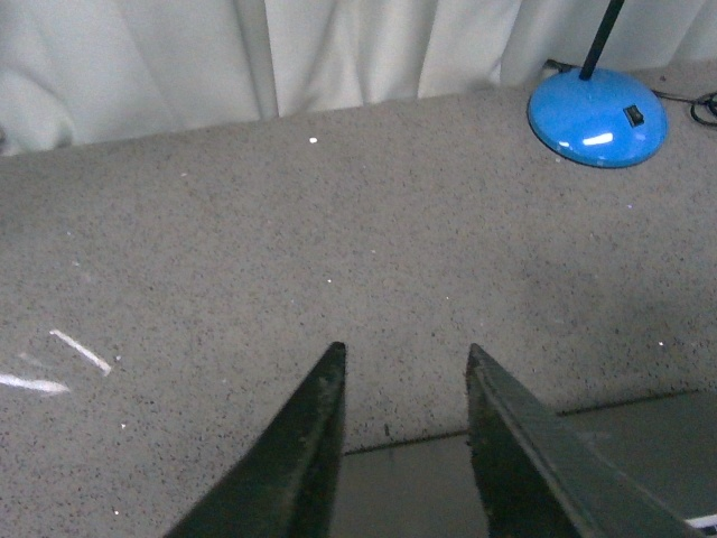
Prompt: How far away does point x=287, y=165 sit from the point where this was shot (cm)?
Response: 46.7

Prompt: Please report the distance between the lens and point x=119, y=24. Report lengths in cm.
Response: 38.4

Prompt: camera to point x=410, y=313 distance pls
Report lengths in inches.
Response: 14.8

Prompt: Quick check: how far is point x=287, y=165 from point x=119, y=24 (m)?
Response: 0.188

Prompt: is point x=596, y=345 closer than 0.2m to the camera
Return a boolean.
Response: false

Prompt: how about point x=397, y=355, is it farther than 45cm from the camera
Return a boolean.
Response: false

